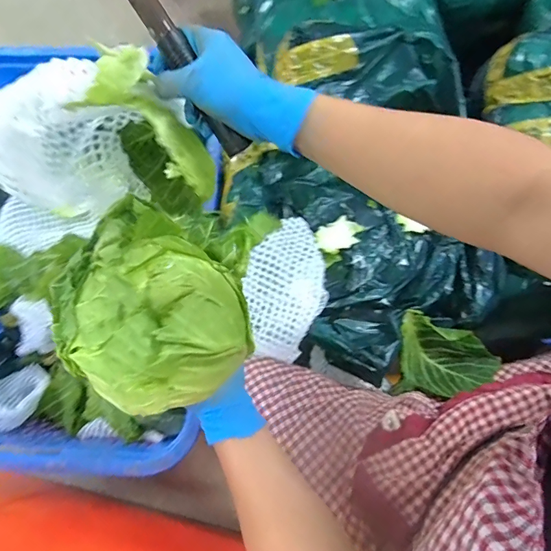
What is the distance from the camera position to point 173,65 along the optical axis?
1.164 ft

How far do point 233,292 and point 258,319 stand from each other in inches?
8.93

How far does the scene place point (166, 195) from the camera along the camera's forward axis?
47.2cm

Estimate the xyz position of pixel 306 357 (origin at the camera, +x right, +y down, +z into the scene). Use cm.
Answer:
(5.6, 14.9, 73.2)

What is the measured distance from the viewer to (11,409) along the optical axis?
775 mm

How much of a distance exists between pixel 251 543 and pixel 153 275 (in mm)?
254

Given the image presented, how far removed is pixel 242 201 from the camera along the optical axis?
620 mm

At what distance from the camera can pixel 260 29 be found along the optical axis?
92.3 centimetres

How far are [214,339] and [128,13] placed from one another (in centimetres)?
150.3

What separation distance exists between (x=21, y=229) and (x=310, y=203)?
503mm

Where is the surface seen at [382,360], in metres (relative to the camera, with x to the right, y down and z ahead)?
(0.149, 0.118, 0.563)

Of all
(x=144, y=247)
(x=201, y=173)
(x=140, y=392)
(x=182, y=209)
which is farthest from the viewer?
(x=182, y=209)

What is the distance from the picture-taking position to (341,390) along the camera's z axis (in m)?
0.538

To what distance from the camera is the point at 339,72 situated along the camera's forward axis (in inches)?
24.97

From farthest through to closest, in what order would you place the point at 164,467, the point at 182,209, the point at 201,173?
1. the point at 164,467
2. the point at 182,209
3. the point at 201,173

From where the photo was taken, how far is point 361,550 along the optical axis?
0.413 metres

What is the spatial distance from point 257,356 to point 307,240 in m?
0.193

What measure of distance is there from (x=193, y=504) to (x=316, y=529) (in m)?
0.746

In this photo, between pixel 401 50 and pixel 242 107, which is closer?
pixel 242 107

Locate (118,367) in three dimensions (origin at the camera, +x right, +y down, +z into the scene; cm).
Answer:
(-10.5, 6.1, 26.9)

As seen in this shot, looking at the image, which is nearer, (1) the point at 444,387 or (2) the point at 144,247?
(2) the point at 144,247

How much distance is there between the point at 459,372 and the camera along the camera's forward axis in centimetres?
63.8

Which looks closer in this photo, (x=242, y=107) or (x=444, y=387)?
(x=242, y=107)
